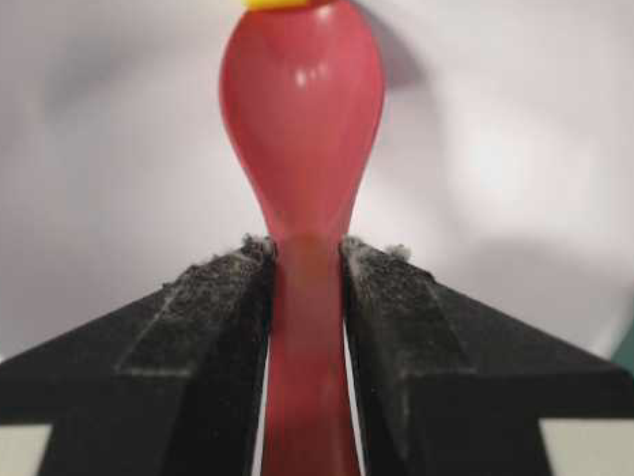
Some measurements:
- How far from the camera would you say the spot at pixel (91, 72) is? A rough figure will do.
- I'd say 8in.
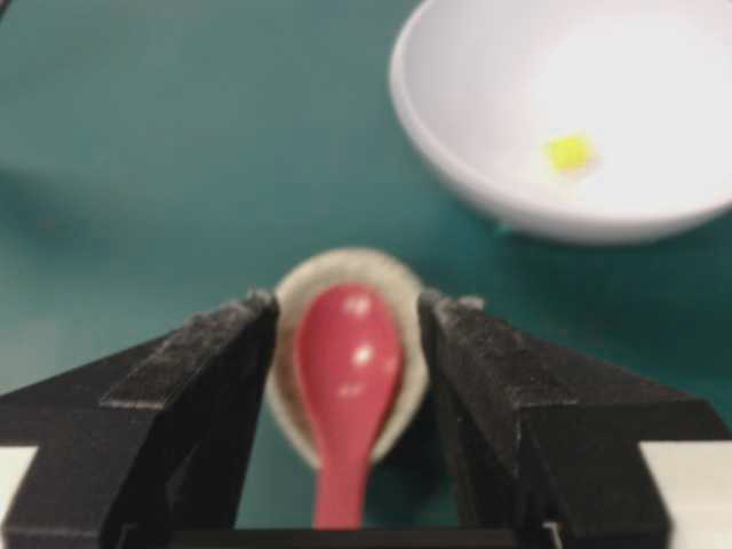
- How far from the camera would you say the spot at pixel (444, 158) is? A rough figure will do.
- I'd say 10in.
